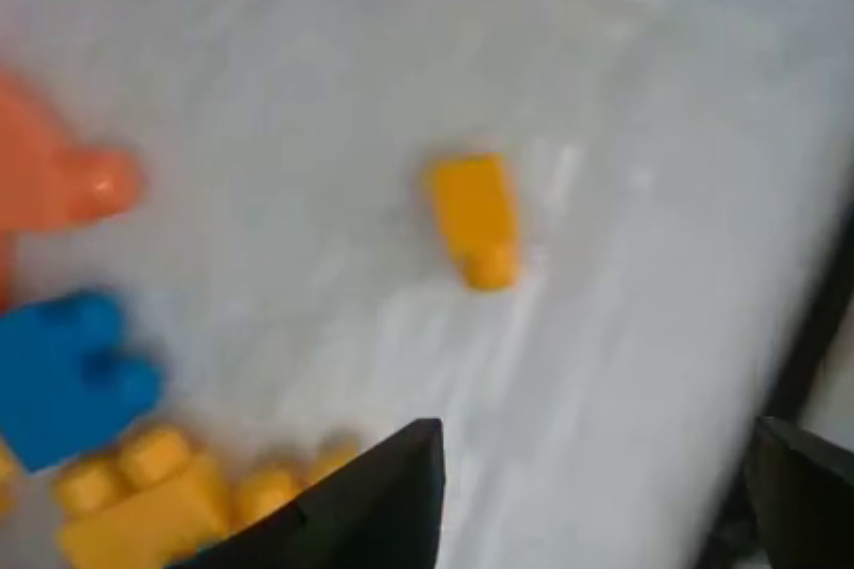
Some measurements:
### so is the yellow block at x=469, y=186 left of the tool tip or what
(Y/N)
Y

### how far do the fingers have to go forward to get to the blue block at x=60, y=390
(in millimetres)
About 157 millimetres.

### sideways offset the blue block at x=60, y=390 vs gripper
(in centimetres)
Maybe 20.6 centimetres to the left.

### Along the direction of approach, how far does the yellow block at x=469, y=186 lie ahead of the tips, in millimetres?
188 millimetres more.

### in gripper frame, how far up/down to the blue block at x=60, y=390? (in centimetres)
Move 6.1 centimetres down.

